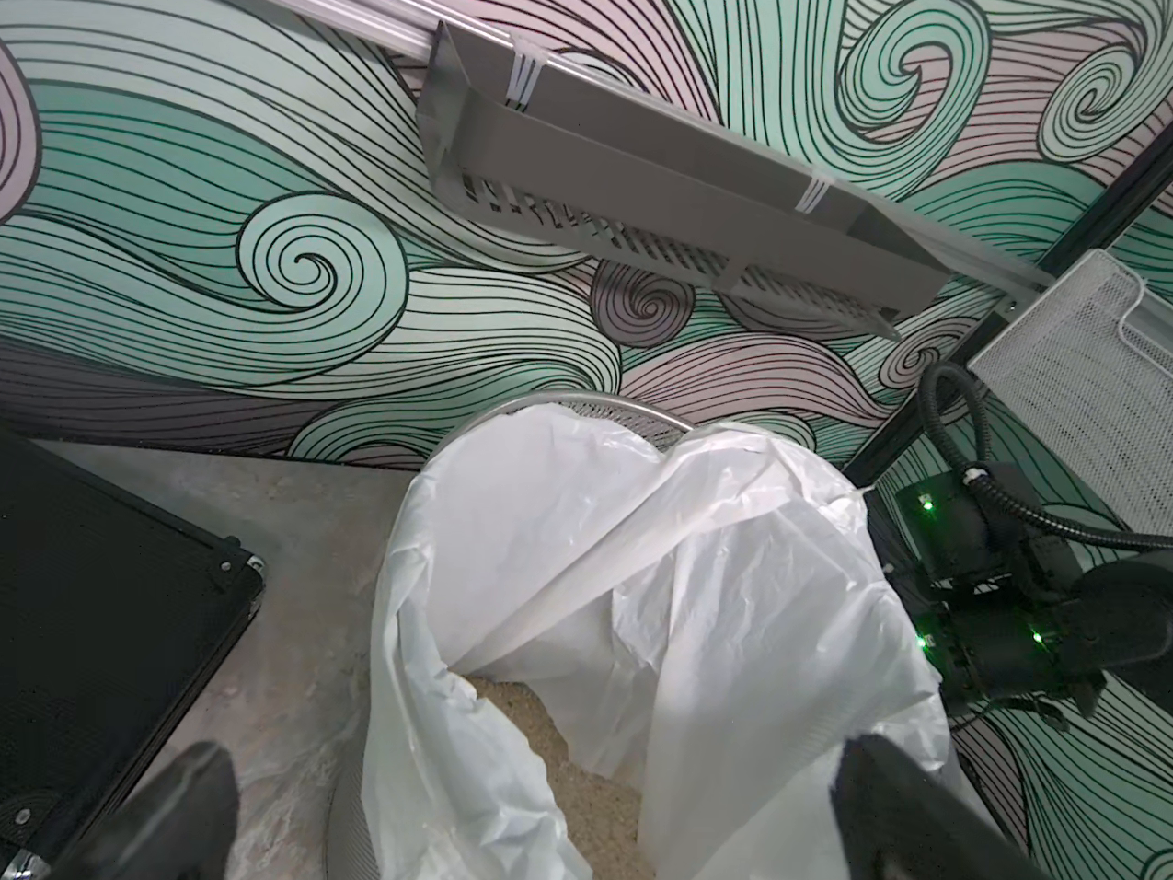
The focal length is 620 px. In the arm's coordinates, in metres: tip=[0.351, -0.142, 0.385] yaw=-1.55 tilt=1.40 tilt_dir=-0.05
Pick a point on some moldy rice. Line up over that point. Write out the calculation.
Moldy rice: at (583, 797)
Going straight down, the gripper lands: below the picture
Offset right in the picture: about 0.174 m
Offset up in the picture: about 0.148 m
Picture right, in the arm's axes = (cos(yaw), sin(yaw)) = (cos(-1.55), sin(-1.55)) = (0.021, -1.000)
Picture up, in the arm's axes = (-sin(yaw), cos(yaw)) = (1.000, 0.021)
Move = offset right * picture right + offset up * picture up = 0.174 * (0.021, -1.000) + 0.148 * (1.000, 0.021) = (0.152, -0.171) m
Goal = tip + move = (0.351, -0.142) + (0.152, -0.171) = (0.503, -0.313) m
Length of the move = sqrt(0.152^2 + (-0.171)^2) = 0.229 m
Lined up before moving (within 0.02 m)? 0.229 >= 0.02, so no
